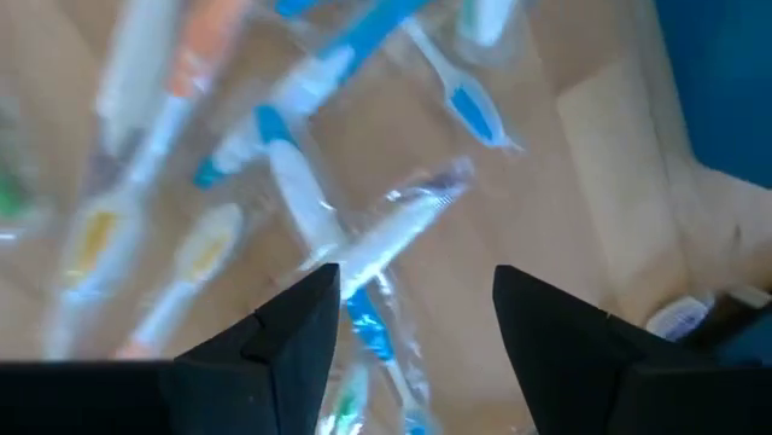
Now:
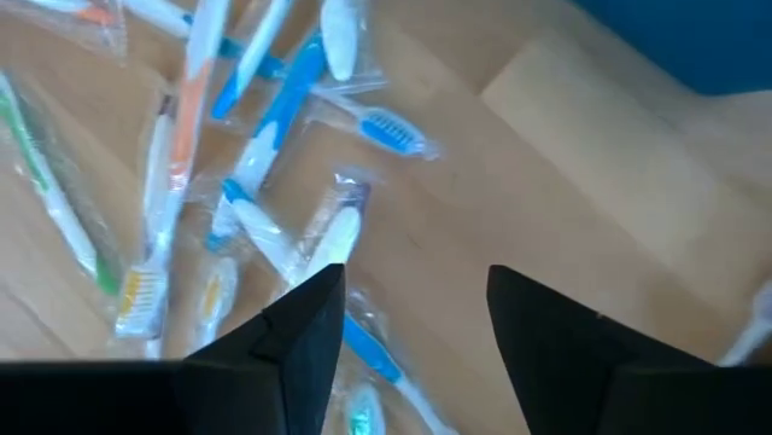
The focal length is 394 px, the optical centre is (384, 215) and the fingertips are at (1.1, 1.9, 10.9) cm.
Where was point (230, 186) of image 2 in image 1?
[269, 117]
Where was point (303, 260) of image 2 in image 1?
[349, 238]
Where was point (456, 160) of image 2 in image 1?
[517, 161]
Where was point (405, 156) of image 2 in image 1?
[488, 146]
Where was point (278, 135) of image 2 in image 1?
[347, 67]
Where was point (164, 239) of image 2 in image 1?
[148, 164]
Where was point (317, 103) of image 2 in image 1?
[398, 38]
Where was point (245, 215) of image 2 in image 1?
[283, 165]
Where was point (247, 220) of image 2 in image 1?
[284, 172]
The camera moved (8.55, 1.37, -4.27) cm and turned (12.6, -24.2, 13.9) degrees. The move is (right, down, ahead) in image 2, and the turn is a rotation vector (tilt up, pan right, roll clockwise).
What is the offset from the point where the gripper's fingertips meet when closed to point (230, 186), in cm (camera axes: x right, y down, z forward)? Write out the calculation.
In image 1: (269, 117)
Lens distortion: small
With the camera's turn undone = (269, 117) rotated by (-12.6, 24.2, -13.9) degrees = (430, 217)
Parallax in x = 430 − 230 = 200 px
Pixels from centre = 430 − 384 = 46 px
Depth = (focal length × move right − pixels from centre × move ahead) / parallax = (394 × 8.55 − 46 × (-4.27)) / 200 = (3368.7 − (-196.42)) / 200 = 3565.12 / 200 = 17.8 cm
Right of the camera = (x − centre x) × depth / focal length = (230 − 384) × 17.8 / 394 = -7.0 cm
Down from the camera = (y − centre y) × depth / focal length = (186 − 215) × 17.8 / 394 = -1.3 cm
From the fingertips = (right, down, depth) − fingertips = (-7.0, -1.3, 17.8) − (1.1, 1.9, 10.9) = (-8.1, -3.2, 6.9) cm
Between the fingers? no
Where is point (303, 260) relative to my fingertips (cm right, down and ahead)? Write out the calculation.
In image 1: (349, 238)
Lens distortion: small
With the camera's turn undone = (349, 238) rotated by (-12.6, 24.2, -13.9) degrees = (541, 319)
Parallax in x = 541 − 303 = 238 px
Pixels from centre = 541 − 384 = 157 px
Depth = (focal length × move right − pixels from centre × move ahead) / parallax = (394 × 8.55 − 157 × (-4.27)) / 238 = (3368.7 − (-670.39)) / 238 = 4039.09 / 238 = 17.0 cm
Right of the camera = (x − centre x) × depth / focal length = (303 − 384) × 17.0 / 394 = -3.5 cm
Down from the camera = (y − centre y) × depth / focal length = (260 − 215) × 17.0 / 394 = 1.9 cm
From the fingertips = (right, down, depth) − fingertips = (-3.5, 1.9, 17.0) − (1.1, 1.9, 10.9) = (-4.6, 0.0, 6.1) cm
Between the fingers? no
